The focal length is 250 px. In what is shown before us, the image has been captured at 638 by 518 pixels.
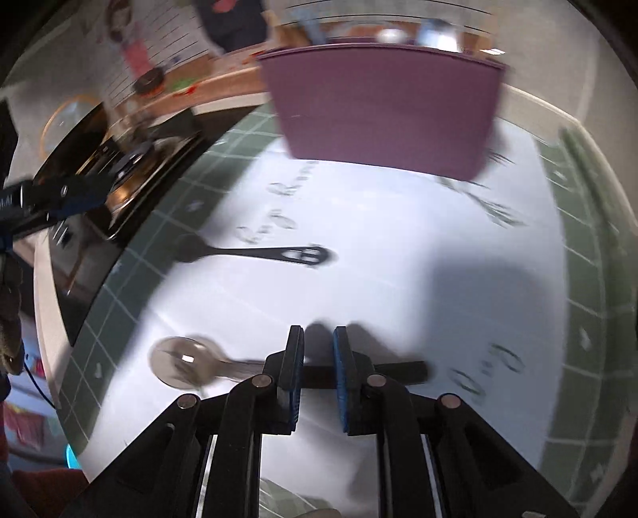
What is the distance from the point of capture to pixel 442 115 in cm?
12.9

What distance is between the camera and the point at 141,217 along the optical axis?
0.224m

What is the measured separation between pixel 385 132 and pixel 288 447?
21.6 cm

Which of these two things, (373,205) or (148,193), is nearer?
(373,205)

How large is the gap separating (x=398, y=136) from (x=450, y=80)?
2.48 inches

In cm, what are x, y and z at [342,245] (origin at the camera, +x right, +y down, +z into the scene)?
(1.6, -1.6, 16.0)

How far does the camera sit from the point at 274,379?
0.259 ft

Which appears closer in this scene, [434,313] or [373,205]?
[434,313]

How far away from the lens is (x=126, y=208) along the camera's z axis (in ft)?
0.753

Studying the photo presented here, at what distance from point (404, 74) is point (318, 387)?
0.196m

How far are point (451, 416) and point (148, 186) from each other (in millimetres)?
352

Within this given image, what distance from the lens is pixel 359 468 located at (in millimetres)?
92

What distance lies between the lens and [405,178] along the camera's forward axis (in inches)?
7.08

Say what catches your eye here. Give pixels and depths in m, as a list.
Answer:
- black spoon (303,255): 0.162 m
- purple utensil holder (383,112): 0.146 m

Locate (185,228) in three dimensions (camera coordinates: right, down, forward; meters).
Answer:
(-0.122, -0.039, 0.199)

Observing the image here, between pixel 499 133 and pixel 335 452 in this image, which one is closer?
pixel 335 452

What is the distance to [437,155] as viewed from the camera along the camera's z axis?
0.160 m

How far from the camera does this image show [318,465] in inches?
3.80
